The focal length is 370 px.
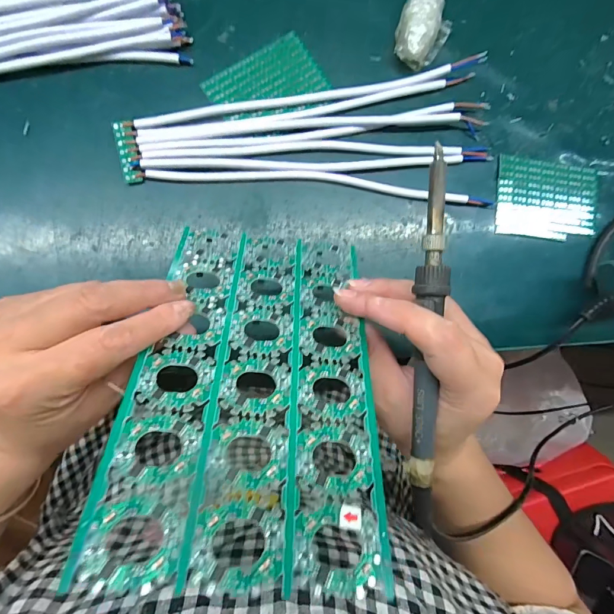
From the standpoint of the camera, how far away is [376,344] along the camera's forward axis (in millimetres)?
222

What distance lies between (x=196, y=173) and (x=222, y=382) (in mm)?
188

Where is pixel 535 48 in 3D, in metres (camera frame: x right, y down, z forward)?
(0.209, -0.236, 0.336)

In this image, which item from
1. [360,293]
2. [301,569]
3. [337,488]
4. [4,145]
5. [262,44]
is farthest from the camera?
[262,44]

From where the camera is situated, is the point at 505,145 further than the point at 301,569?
Yes

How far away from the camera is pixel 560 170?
1.078 ft

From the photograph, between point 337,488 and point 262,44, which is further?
point 262,44

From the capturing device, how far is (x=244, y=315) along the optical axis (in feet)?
0.70

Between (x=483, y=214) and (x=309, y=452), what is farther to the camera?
(x=483, y=214)

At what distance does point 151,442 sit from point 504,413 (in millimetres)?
642

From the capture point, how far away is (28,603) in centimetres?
15.3

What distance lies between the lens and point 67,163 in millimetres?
285

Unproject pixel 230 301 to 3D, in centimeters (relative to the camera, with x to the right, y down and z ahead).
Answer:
(-4.5, -0.3, 21.9)

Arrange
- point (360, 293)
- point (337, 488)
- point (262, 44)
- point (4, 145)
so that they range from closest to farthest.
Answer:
point (337, 488) < point (360, 293) < point (4, 145) < point (262, 44)

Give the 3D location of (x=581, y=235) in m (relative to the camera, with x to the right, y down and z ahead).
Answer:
(0.244, -0.063, 0.326)

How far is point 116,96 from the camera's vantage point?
295 mm

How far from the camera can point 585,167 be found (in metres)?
0.33

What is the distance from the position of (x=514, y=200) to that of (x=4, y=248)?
41.3 centimetres

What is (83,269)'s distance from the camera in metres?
0.28

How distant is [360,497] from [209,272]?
0.15 meters

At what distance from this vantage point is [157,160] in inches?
11.30

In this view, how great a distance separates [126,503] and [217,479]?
0.04 m

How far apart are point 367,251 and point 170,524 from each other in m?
0.23
